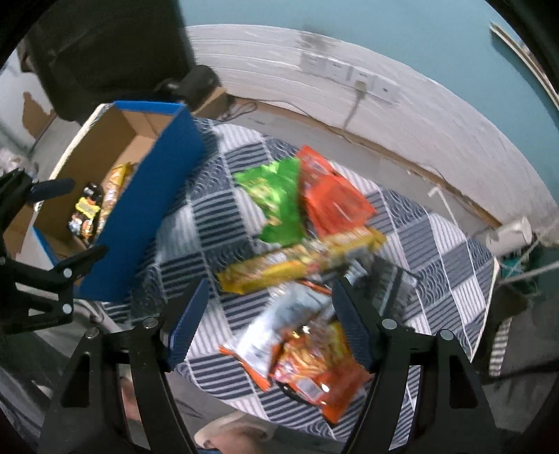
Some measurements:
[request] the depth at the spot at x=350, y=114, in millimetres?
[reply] approximately 705 millimetres
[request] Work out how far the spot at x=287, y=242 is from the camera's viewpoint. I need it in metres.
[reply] approximately 0.28 metres
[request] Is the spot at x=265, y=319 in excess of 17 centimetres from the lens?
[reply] yes
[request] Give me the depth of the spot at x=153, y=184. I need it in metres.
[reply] approximately 0.27 metres
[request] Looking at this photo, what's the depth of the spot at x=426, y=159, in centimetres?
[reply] approximately 68 centimetres
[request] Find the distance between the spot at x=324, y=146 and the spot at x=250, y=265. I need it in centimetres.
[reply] approximately 70 centimetres
